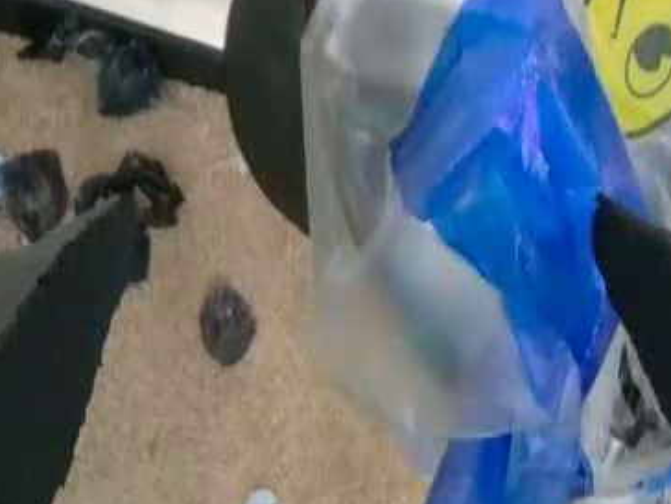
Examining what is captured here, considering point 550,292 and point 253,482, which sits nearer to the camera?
point 550,292

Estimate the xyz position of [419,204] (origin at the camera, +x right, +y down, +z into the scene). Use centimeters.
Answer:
(1.9, -0.8, 13.8)

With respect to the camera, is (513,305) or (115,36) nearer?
(513,305)

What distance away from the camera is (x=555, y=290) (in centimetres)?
14.1

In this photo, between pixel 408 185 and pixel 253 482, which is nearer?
pixel 408 185

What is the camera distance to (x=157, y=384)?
20.86 inches

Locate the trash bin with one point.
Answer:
[277,15]

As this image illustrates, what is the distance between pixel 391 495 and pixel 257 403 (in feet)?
0.57

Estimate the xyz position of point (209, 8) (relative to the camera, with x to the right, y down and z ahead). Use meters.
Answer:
(-0.120, -0.173, 0.560)

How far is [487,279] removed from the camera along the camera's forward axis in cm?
14.0

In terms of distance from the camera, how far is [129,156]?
568 mm

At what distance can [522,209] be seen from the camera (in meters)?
0.14

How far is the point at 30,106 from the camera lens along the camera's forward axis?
0.52 m

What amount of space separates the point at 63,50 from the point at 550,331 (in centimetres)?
50.8

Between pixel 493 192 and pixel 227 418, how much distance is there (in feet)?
1.53

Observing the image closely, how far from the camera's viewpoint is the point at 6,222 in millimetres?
481

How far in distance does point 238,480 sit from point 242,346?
0.318 ft

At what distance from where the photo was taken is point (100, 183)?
540mm
